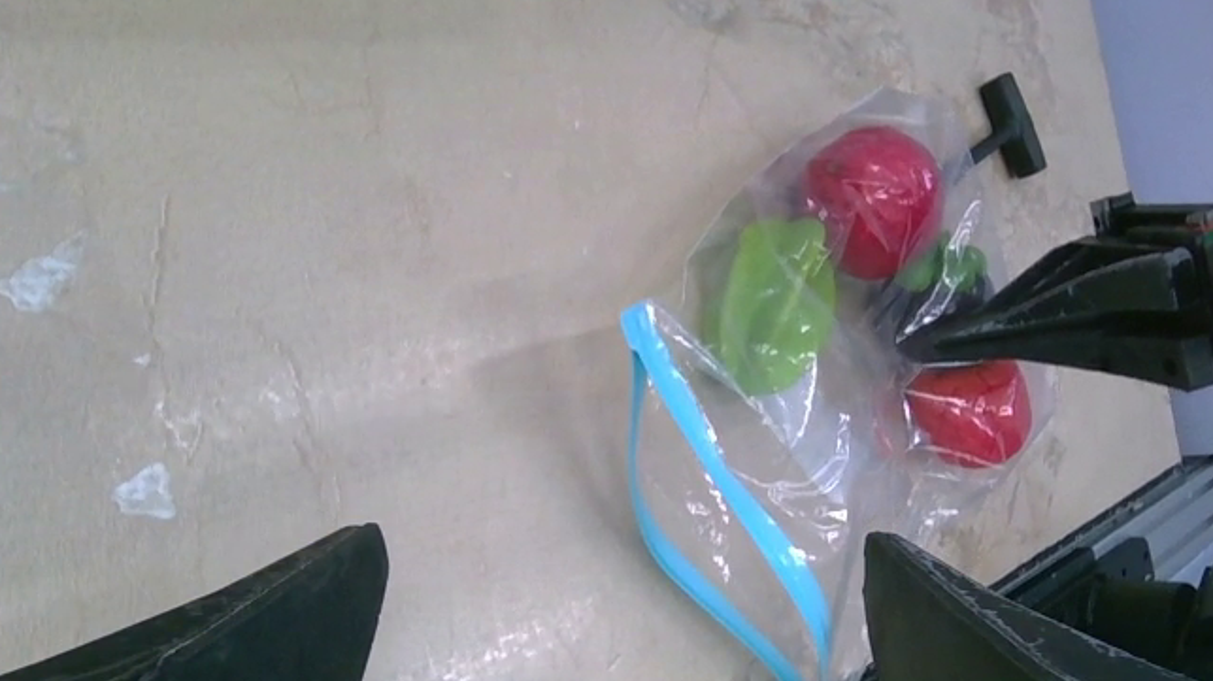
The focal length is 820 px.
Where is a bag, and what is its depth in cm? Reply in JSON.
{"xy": [808, 442], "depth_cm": 43.0}
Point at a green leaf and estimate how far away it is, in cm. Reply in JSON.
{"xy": [770, 329], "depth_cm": 36.1}
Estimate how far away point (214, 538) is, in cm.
26.0
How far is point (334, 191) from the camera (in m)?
0.295
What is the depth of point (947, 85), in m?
0.551
